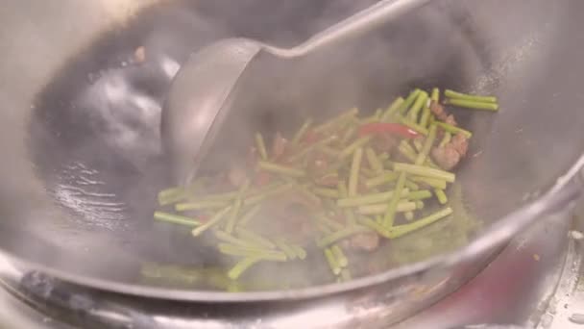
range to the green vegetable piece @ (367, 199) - 19.1 in
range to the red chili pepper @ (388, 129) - 20.4 in
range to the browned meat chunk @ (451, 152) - 19.6 in
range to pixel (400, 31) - 21.0 in
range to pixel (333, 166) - 19.8 in
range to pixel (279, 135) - 20.4 in
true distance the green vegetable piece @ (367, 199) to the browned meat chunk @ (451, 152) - 2.5 in
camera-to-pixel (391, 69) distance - 21.2 in
